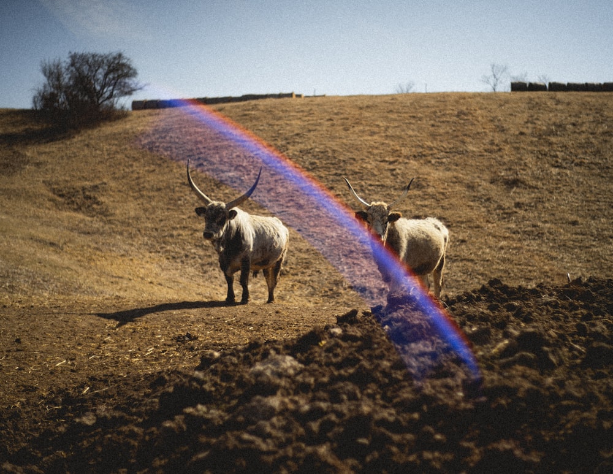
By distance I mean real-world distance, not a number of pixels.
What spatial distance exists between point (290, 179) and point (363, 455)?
63.1 feet

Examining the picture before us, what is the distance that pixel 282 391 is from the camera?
3.18 metres

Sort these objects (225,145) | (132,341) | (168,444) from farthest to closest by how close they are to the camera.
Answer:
(225,145) > (132,341) > (168,444)

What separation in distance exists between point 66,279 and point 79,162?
17123 millimetres

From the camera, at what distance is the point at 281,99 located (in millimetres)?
35312

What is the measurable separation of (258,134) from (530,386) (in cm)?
2494

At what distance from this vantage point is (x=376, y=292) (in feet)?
41.8

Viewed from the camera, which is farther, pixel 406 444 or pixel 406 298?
pixel 406 298

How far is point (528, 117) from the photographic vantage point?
26.2 metres

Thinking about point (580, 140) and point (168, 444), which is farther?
point (580, 140)

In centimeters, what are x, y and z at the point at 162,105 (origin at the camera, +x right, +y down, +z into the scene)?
(-1227, -1119, 3747)

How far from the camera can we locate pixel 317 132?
25.9 m

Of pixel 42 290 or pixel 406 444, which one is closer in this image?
pixel 406 444

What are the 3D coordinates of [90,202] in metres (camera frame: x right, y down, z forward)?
(-9.93, -1.61, 20.17)

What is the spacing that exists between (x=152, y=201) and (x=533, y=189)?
17.1 m

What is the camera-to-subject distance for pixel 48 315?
23.8ft

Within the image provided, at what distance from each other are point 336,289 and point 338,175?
916 centimetres

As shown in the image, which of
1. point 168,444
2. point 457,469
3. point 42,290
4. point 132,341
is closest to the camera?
point 457,469

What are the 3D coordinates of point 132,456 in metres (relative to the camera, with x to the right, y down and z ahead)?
(-1.27, 1.60, 3.19)

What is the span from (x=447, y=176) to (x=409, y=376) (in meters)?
18.6

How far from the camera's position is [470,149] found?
22953mm

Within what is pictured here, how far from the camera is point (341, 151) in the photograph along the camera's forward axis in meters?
23.1

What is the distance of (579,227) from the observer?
16344 mm
